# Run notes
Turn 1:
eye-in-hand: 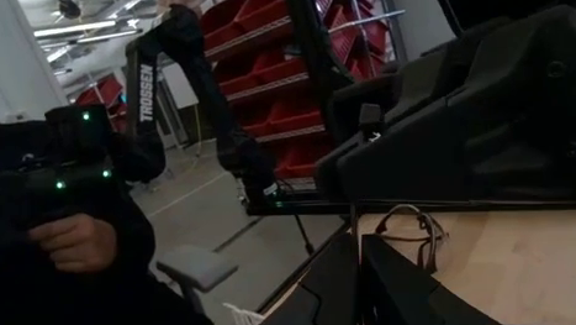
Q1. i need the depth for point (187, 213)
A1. 3.48 meters

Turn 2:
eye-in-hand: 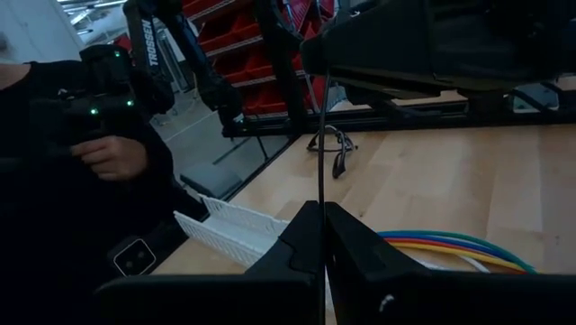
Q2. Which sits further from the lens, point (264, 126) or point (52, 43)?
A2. point (52, 43)

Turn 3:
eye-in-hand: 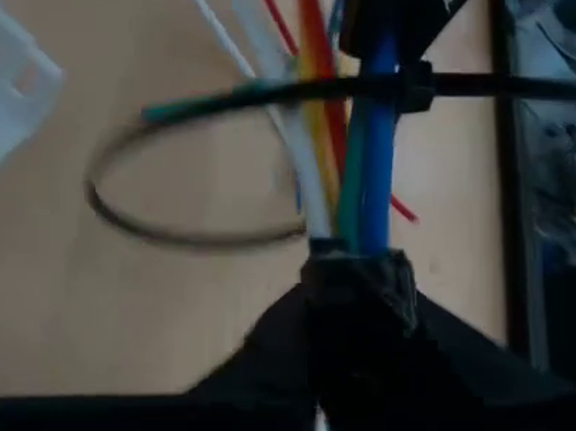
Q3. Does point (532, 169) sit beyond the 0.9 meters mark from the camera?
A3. nope

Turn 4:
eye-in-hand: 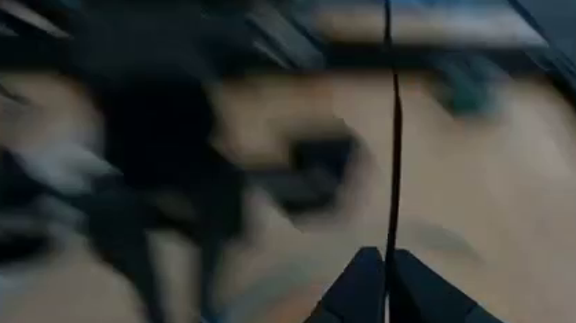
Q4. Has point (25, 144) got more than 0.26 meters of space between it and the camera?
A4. yep

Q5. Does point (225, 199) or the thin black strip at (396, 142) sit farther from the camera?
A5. the thin black strip at (396, 142)

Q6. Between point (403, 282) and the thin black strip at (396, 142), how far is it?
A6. 0.35 meters

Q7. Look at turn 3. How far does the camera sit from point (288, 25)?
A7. 0.27 meters

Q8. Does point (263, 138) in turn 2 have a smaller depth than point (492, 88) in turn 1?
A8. nope

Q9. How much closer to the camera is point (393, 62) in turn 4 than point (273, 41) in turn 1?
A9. 1.76 meters

